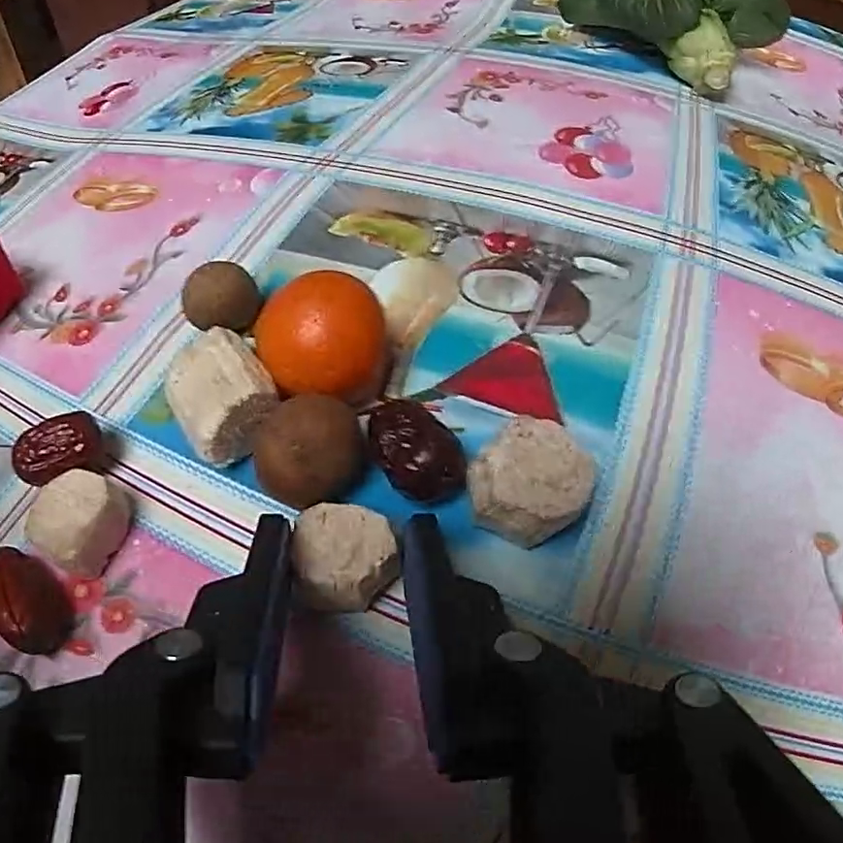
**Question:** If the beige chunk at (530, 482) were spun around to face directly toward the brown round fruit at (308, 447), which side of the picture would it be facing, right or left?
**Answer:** left

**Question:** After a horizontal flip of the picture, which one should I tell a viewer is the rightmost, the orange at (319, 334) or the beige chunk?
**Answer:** the orange

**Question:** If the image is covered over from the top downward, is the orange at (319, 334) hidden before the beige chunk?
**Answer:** yes

